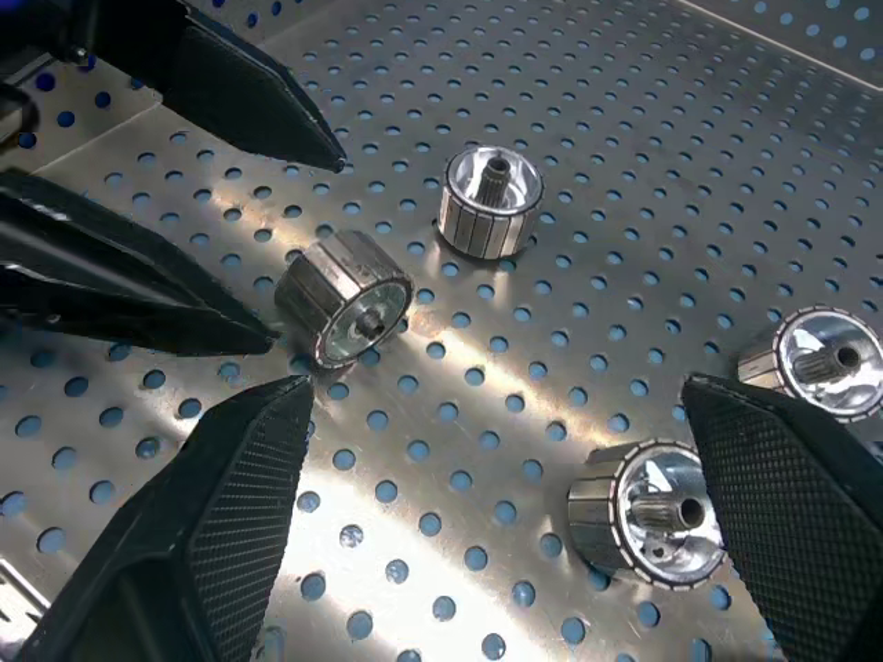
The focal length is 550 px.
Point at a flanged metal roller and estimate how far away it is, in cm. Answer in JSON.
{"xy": [491, 196], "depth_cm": 19.1}
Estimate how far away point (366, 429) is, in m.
0.167
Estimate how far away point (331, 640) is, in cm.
13.7
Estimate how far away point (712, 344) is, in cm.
20.3
